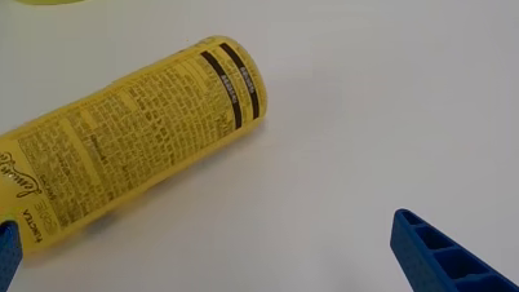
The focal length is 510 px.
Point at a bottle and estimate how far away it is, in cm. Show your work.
Position in the image: (61, 173)
Opposite edges: (52, 113), (103, 214)
Size in the image = √((103 - 52)² + (214 - 113)²) = 113 px
True size ≈ 5.9 cm
Depth = focal length · true size / size in the image = 510 · 5.9 / 113 = 26.6 cm
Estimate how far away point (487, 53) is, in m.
0.38
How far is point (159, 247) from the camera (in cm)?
27.0
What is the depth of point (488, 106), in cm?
33.4
